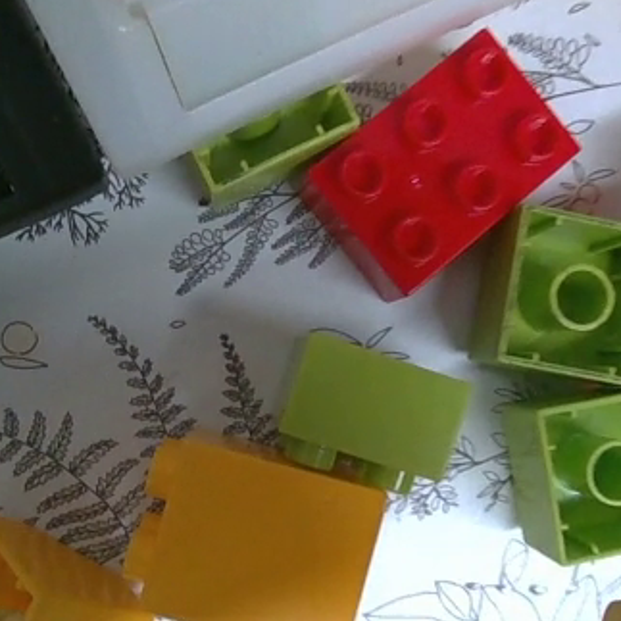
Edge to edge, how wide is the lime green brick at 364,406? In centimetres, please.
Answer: 3.1 centimetres.
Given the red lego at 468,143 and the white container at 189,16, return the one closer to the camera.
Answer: The white container.
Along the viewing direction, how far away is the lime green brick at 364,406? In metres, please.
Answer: 0.135 metres.
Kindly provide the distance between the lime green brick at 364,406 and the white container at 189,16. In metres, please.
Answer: 0.071 metres.
